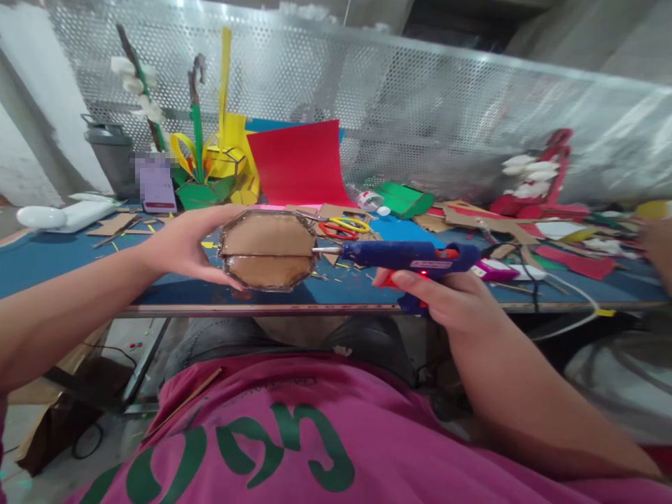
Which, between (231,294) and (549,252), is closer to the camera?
(231,294)

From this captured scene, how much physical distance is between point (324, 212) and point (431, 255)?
18.05 inches

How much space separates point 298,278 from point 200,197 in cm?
41.2

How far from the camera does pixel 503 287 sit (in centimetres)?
47.5

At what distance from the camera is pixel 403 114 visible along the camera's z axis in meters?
0.805

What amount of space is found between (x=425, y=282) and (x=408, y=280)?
1.2cm

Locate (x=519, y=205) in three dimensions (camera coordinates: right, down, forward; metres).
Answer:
(0.599, -0.207, 0.929)

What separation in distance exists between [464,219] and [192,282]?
73.4 centimetres

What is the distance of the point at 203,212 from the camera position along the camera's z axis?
20.6 centimetres

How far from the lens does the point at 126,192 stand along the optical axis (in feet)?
1.601

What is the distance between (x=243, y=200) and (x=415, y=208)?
0.471 m

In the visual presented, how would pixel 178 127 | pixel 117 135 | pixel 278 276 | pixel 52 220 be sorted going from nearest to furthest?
pixel 278 276 → pixel 52 220 → pixel 117 135 → pixel 178 127

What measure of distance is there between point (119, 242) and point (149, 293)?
17.8 cm

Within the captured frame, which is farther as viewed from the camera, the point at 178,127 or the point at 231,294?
the point at 178,127

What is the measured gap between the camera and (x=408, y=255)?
0.632 ft

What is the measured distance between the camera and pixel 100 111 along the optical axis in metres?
0.424

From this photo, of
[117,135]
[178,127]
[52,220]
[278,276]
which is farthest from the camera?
[178,127]

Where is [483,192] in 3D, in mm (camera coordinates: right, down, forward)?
(594, -331, 1114)

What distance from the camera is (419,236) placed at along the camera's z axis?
2.022ft

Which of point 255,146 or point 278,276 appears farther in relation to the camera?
point 255,146

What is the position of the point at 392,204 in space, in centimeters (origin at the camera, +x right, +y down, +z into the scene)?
(15.7, -18.4, 71.4)

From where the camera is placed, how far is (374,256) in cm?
19.1

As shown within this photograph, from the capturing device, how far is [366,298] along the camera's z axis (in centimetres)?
36.3
